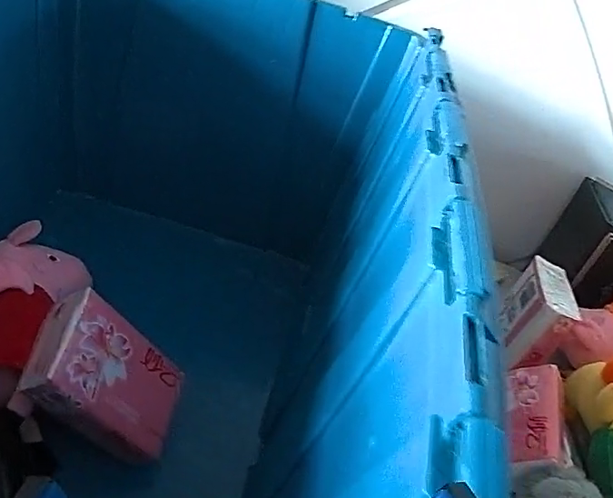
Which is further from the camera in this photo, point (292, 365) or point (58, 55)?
point (58, 55)

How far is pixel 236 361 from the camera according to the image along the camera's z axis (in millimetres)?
525

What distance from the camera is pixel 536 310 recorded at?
575 millimetres

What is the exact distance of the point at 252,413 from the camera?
48.6 centimetres

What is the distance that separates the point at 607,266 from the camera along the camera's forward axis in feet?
2.128

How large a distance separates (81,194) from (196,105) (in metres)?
0.193

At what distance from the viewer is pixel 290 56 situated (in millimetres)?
522

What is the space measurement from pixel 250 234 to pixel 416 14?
34.2 cm

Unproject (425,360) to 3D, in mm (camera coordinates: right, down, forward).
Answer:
(45, 40, 203)

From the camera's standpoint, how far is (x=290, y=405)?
40.4 cm

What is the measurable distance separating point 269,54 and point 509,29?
1.042 ft

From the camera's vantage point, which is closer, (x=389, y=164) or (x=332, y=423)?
(x=332, y=423)

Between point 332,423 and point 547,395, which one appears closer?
point 332,423

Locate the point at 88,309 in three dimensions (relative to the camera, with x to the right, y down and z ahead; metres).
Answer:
(-0.157, 0.041, 0.381)

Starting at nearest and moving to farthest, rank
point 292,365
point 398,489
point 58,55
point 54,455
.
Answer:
point 398,489
point 54,455
point 292,365
point 58,55

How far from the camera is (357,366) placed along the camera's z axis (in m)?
0.278

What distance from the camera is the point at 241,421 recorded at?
476 millimetres

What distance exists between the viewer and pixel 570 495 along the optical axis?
40.4 centimetres

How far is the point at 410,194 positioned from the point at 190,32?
1.048 ft

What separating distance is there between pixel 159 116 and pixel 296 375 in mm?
319

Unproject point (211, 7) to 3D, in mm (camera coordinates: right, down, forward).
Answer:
(-85, -236, 502)

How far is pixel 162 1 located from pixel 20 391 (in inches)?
15.12

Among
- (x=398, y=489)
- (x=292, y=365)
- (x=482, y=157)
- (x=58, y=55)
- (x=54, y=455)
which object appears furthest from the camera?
(x=482, y=157)
